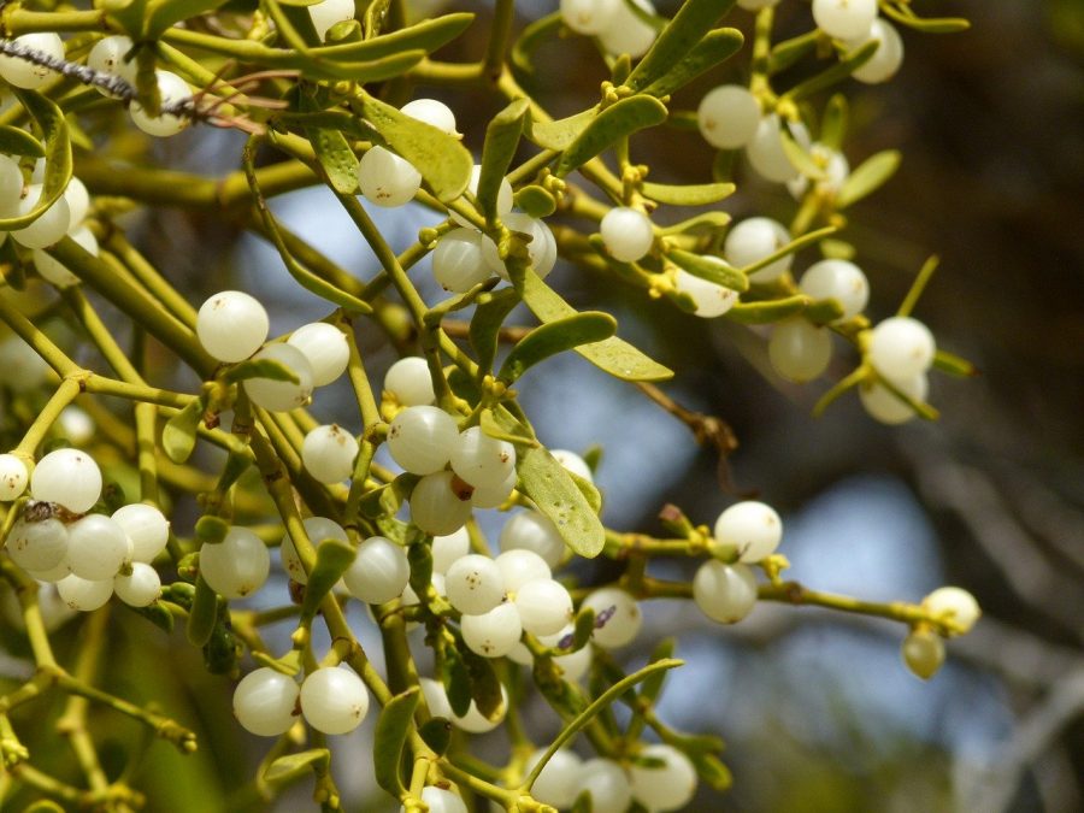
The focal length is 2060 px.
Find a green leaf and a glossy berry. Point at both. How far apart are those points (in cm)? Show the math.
Green leaf: at (596, 351), depth ≈ 24.2 cm
Glossy berry: at (231, 325), depth ≈ 23.9 cm
Offset across the image ≈ 4.3 cm
Depth offset = 24.2 − 23.9 = 0.3 cm
Straight-line distance = √(offset across the image² + depth offset²) = √(4.3² + 0.3²) = 4.3 cm
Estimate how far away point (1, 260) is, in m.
0.270
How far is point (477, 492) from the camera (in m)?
0.241
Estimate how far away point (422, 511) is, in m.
0.243
